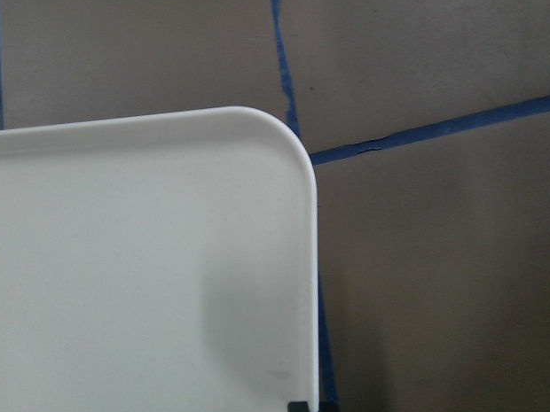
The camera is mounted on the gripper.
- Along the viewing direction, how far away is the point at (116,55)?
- ~44.1 cm
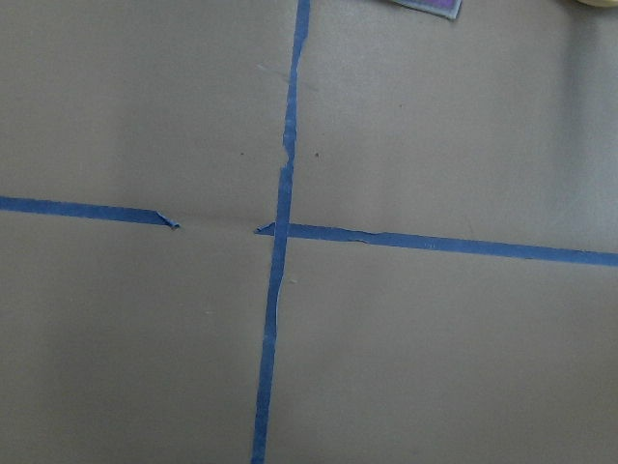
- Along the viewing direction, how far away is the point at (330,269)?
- ~32.7 cm
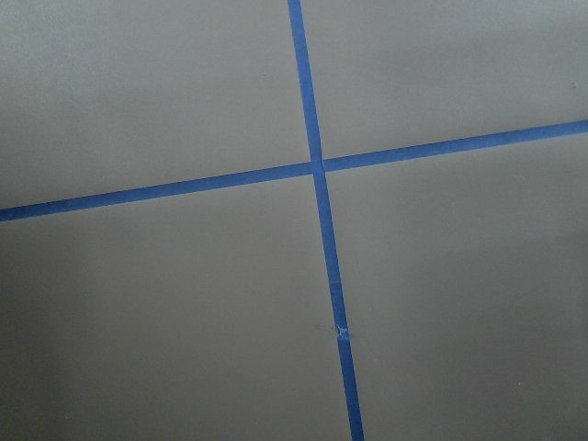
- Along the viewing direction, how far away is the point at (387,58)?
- ~33.5 cm
